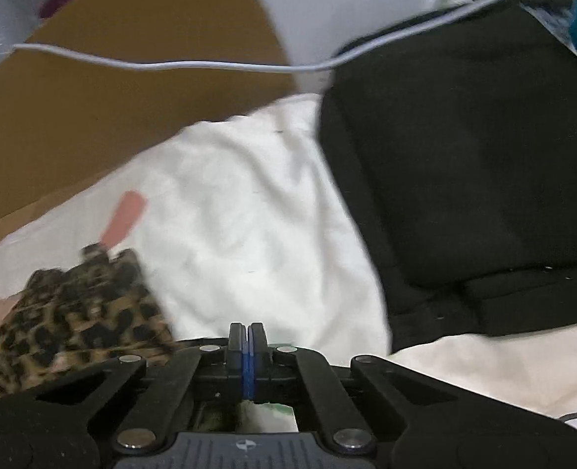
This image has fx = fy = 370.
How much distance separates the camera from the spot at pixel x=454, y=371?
180 mm
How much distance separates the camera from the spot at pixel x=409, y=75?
272 mm
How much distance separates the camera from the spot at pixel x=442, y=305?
194 mm
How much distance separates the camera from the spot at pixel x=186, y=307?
265 mm
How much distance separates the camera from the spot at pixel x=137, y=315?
235 mm
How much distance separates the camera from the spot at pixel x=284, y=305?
238 mm
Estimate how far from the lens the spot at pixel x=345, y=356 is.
196 mm
